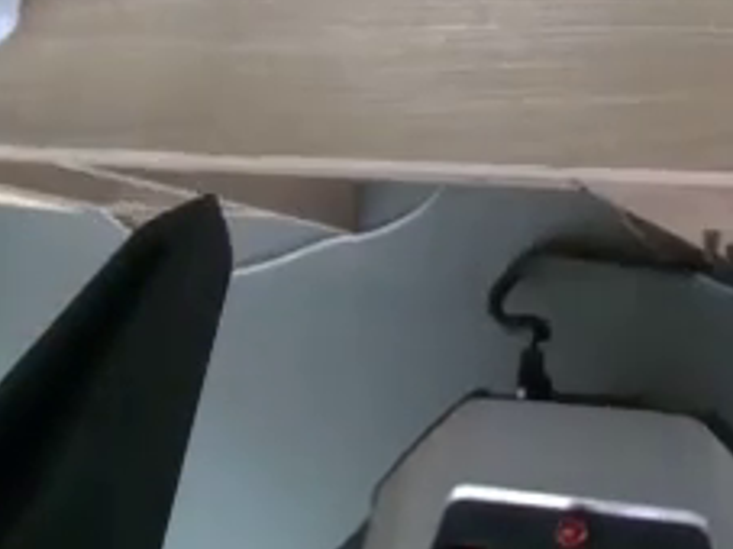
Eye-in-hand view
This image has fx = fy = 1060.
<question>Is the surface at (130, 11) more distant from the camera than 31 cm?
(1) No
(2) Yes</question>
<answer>2</answer>
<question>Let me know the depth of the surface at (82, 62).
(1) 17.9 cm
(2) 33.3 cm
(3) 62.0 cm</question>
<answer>3</answer>
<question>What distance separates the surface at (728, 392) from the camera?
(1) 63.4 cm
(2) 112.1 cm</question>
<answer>2</answer>
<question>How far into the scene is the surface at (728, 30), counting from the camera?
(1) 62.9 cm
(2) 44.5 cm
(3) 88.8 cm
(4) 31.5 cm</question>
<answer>2</answer>
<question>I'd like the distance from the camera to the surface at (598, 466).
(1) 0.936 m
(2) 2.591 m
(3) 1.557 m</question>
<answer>1</answer>
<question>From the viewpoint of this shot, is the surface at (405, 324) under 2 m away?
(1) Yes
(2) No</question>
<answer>1</answer>
